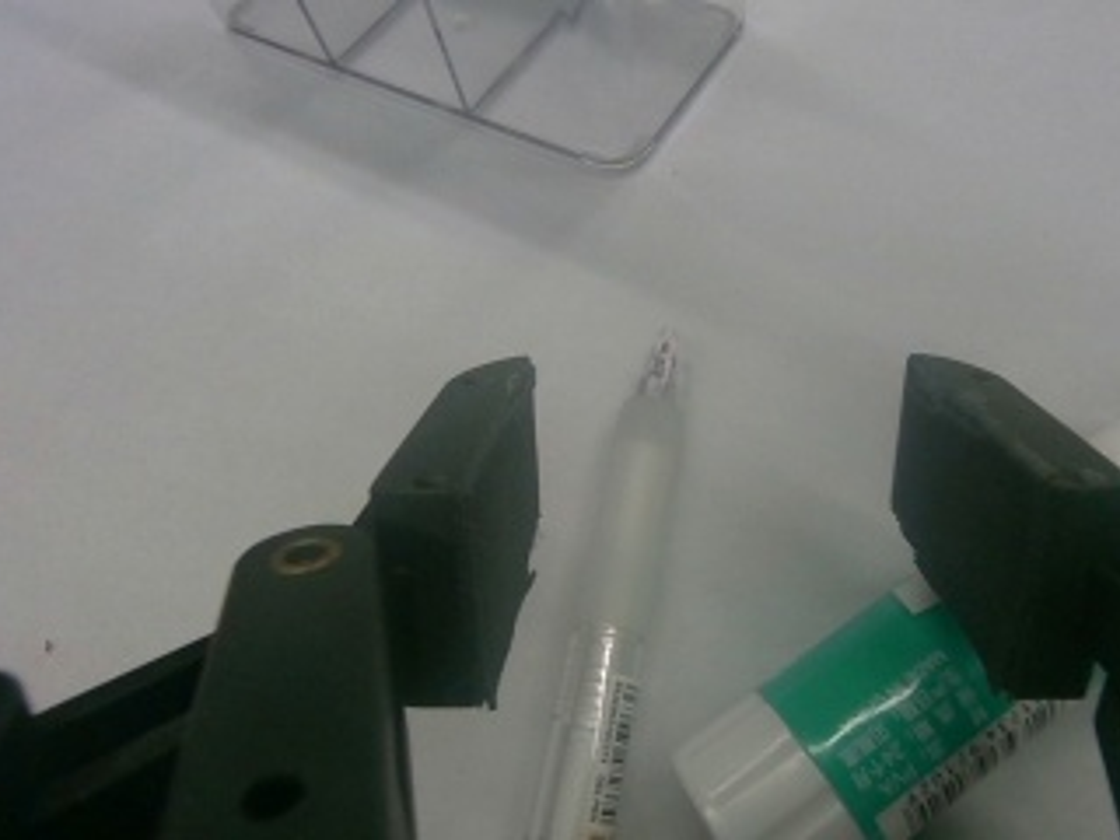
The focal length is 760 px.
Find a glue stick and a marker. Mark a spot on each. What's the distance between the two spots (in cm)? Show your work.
Glue stick: pixel (880, 726), depth: about 9.0 cm
Marker: pixel (579, 796), depth: about 10.4 cm
Offset across the image: about 4.0 cm
Depth offset = 10.4 - 9.0 = 1.4 cm
Distance = sqrt(offset across the image^2 + depth offset^2) = sqrt(4.0^2 + 1.4^2) = 4.2 cm
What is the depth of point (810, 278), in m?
0.150
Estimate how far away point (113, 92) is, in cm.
19.0
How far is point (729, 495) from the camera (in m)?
0.131
